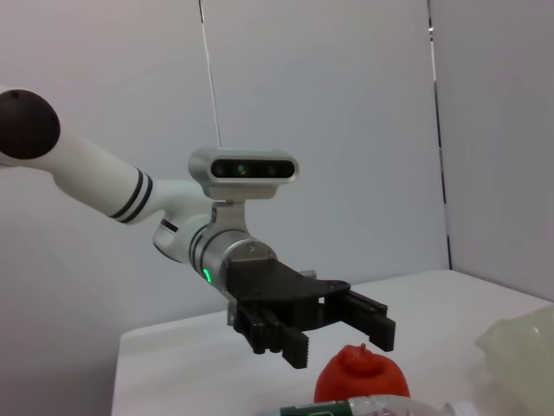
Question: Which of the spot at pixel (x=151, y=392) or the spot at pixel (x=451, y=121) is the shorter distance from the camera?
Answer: spot at pixel (x=151, y=392)

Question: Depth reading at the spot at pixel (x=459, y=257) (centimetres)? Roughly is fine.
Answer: 94

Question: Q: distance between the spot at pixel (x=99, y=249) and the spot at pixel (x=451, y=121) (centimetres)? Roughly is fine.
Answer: 62

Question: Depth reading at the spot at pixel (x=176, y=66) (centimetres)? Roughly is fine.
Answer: 85

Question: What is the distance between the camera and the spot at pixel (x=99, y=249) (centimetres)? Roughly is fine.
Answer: 84

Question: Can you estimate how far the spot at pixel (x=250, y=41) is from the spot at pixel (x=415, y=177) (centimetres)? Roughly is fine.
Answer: 38

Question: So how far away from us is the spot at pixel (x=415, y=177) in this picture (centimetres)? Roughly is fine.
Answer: 95

